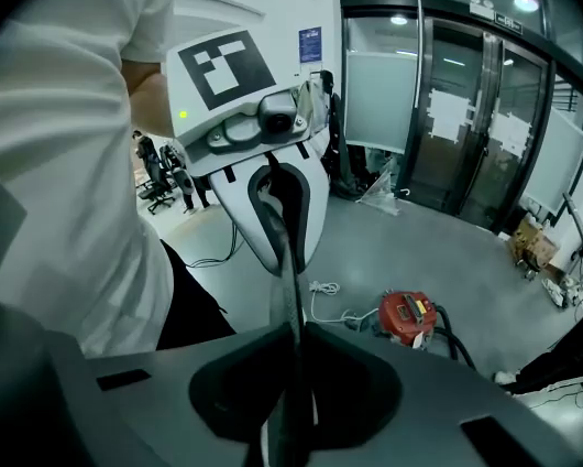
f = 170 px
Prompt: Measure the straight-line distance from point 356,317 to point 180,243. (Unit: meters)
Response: 2.07 m

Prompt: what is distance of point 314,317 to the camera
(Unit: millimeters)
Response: 1018 mm

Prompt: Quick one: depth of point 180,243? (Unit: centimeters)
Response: 187 cm

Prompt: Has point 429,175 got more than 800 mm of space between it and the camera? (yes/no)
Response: yes

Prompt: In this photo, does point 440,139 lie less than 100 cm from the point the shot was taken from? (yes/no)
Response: no

